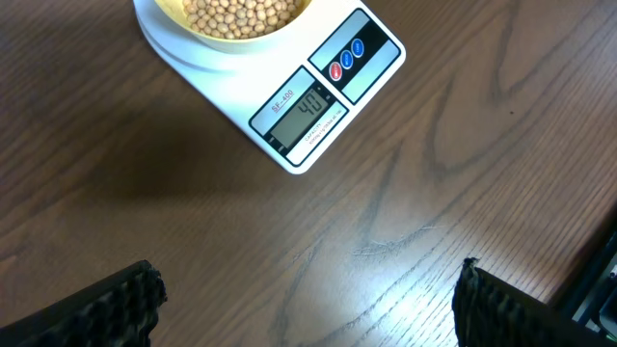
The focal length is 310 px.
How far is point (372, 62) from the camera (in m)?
0.27
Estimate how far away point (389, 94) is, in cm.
28.9
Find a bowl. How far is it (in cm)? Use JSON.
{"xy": [255, 44], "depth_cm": 22.8}
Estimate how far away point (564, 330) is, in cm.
6.1
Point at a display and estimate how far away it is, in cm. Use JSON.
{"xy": [309, 109], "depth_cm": 26.2}
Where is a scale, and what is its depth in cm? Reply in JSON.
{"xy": [292, 91], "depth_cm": 26.0}
